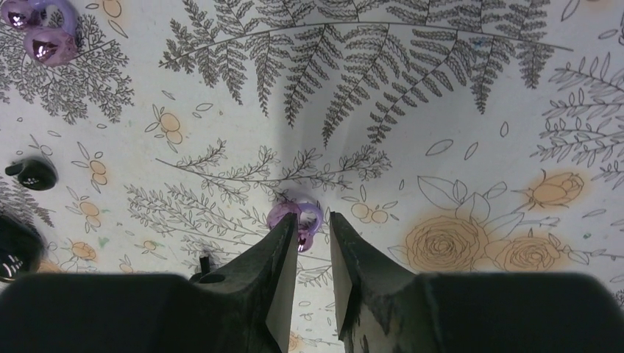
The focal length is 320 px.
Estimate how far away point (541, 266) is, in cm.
16.2
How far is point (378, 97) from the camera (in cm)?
13.4
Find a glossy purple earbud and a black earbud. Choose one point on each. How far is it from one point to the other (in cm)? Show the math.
Glossy purple earbud: at (51, 45), depth ≈ 13.5 cm
Black earbud: at (33, 170), depth ≈ 17.9 cm
Gap in the image plane ≈ 7.0 cm
Depth gap = 17.9 − 13.5 = 4.4 cm
Distance = √(gap in the image plane² + depth gap²) = √(7.0² + 4.4²) = 8.3 cm
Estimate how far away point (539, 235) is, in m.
0.153
